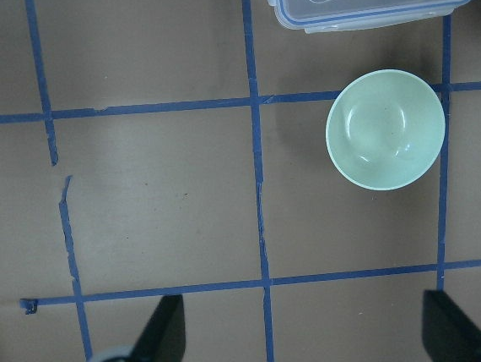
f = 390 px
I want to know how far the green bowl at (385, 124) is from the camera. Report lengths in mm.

About 489 millimeters

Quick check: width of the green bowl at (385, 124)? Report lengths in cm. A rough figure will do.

About 14 centimeters

